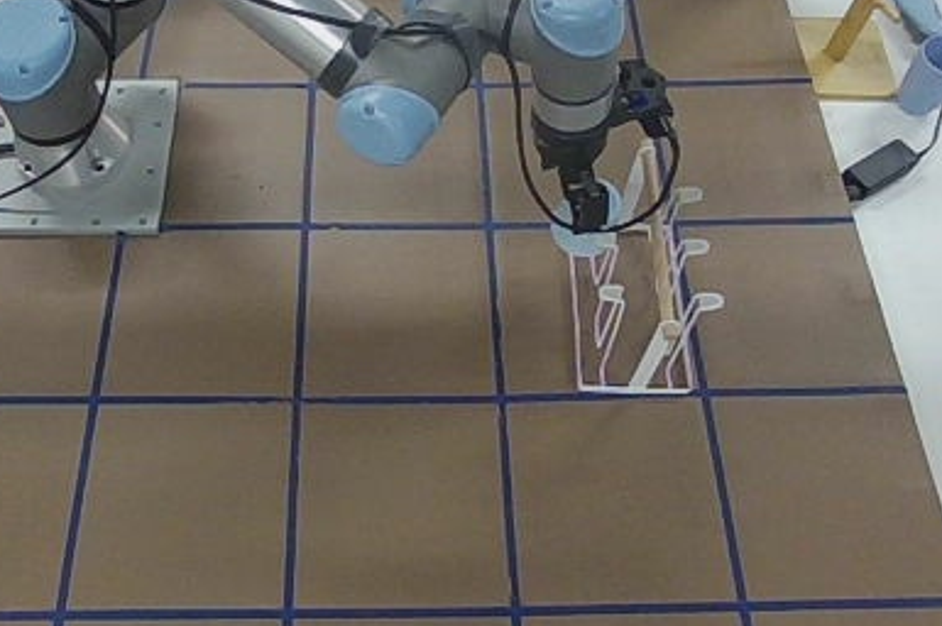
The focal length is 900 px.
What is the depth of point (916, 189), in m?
1.292
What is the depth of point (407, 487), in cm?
100.5
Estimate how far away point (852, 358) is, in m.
1.077
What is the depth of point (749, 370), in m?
1.072
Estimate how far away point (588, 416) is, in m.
1.044
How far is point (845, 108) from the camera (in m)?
1.361
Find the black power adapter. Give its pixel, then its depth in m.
(877, 169), 1.279 m
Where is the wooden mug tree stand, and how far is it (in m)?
(855, 55), 1.397 m
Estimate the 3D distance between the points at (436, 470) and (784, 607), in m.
0.387
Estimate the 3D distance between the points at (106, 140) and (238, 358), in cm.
33.8
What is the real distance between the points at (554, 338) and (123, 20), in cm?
65.0
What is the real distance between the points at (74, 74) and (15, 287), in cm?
28.0
